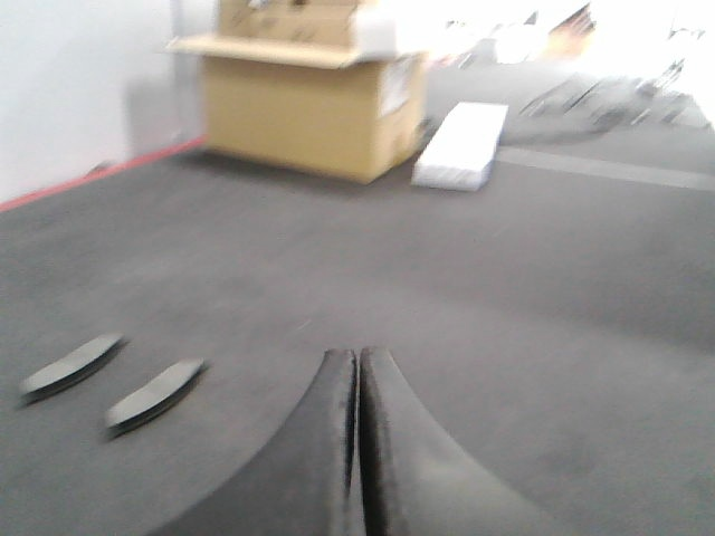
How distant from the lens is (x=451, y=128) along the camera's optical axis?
1438 mm

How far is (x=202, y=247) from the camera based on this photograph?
0.870 meters

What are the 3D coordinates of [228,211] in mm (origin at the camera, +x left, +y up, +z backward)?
(234, 72, -1012)

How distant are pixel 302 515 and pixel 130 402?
518 millimetres

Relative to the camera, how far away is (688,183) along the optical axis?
4.023 feet

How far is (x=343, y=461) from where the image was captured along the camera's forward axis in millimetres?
81

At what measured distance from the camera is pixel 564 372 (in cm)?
60.5

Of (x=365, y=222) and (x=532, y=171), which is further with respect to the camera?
(x=532, y=171)

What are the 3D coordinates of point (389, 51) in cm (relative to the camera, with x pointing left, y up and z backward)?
(-6.3, 38.1, -105.9)

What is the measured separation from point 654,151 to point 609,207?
0.503 metres

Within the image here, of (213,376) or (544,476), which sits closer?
(544,476)

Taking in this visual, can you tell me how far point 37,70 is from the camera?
1.054m

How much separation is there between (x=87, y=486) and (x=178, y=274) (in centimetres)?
37.1

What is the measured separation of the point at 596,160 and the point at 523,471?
1094 millimetres

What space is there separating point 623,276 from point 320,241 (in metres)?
0.464

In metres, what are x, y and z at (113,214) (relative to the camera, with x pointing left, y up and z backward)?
(0.432, 0.064, -0.988)

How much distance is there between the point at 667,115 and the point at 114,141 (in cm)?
173.6

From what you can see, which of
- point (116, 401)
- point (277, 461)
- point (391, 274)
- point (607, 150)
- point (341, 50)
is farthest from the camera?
point (607, 150)

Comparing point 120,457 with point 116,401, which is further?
point 116,401

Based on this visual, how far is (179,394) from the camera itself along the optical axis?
1.790 feet

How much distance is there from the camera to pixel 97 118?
3.950 feet

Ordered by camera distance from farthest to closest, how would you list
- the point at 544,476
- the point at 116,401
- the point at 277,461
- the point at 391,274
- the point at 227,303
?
the point at 391,274 > the point at 227,303 > the point at 116,401 > the point at 544,476 > the point at 277,461

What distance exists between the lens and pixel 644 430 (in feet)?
1.725
